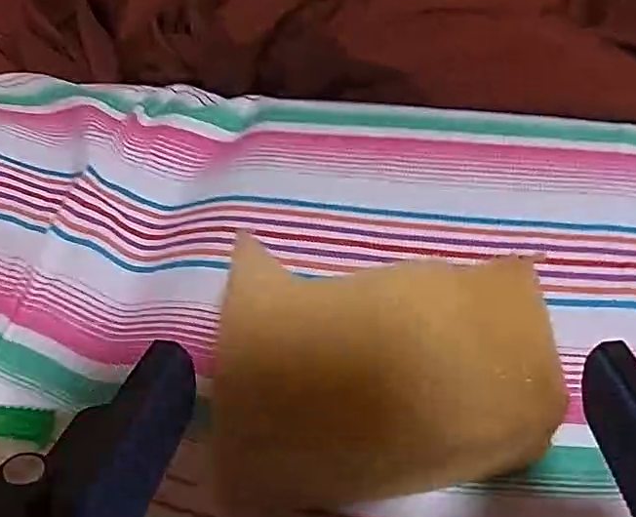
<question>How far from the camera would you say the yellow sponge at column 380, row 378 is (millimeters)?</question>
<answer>114 mm</answer>
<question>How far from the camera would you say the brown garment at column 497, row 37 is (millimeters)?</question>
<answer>237 mm</answer>
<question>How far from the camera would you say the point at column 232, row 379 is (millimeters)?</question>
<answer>120 mm</answer>
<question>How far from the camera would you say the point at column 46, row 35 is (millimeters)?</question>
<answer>374 mm</answer>
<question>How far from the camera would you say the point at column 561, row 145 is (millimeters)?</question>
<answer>212 mm</answer>
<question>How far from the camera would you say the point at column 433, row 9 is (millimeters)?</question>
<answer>239 mm</answer>
